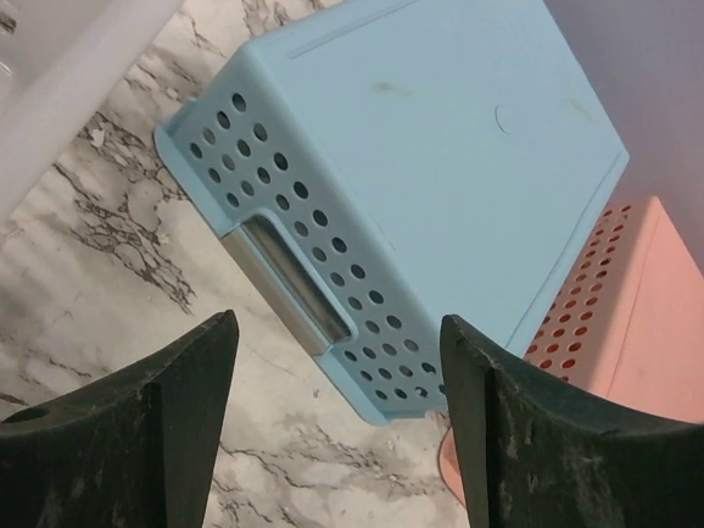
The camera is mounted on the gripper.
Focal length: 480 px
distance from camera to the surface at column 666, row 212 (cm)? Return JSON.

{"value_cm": 42.6}

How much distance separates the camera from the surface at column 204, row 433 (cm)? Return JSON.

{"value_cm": 11.7}

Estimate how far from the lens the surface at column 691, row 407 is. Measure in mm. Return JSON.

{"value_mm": 334}

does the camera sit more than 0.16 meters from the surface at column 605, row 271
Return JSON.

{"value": true}

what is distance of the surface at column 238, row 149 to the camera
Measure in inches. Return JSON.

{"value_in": 8.5}

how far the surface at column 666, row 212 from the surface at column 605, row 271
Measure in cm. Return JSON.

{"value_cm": 13.8}

